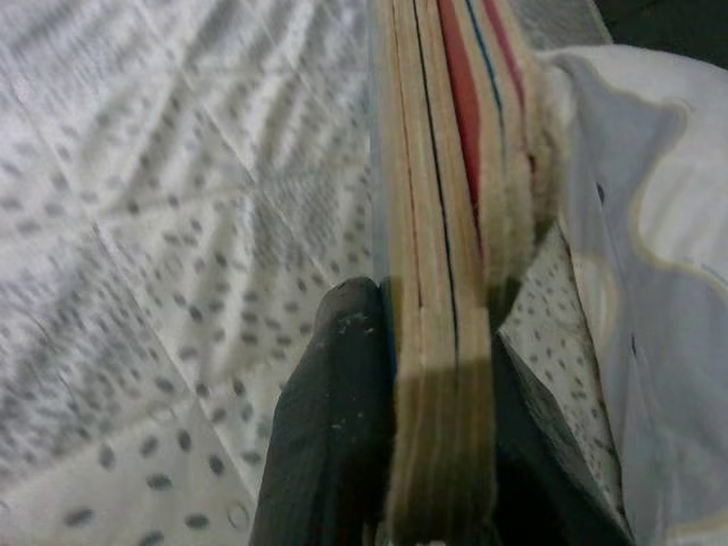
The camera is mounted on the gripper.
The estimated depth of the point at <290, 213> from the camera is 0.29 meters.
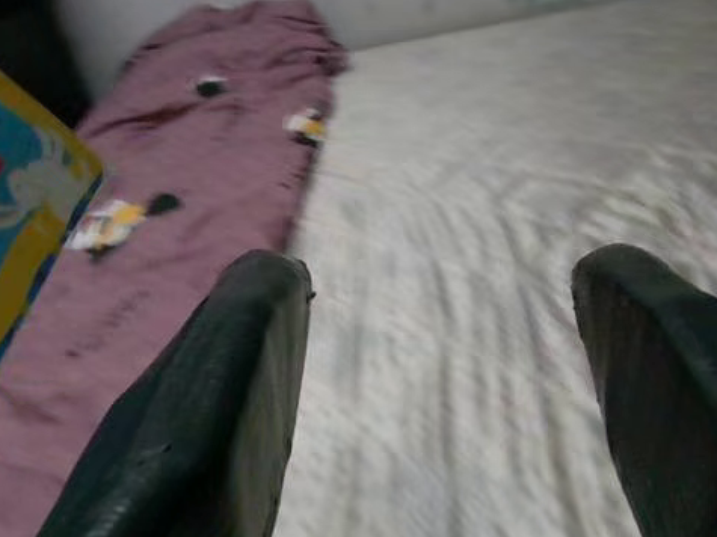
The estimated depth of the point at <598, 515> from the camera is 0.35 meters.
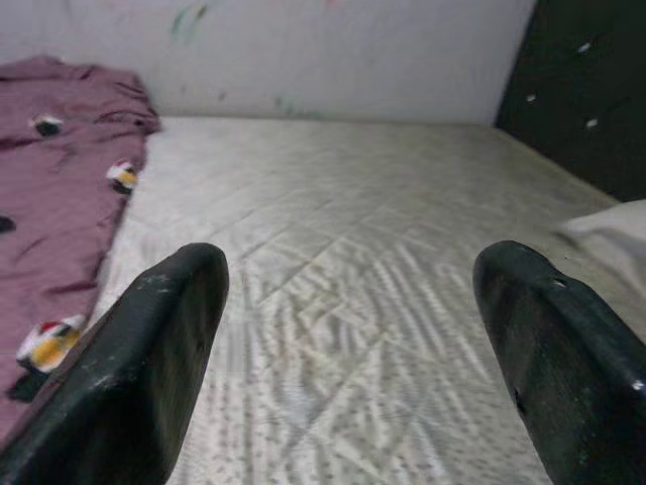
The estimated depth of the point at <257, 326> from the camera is 0.61 meters.
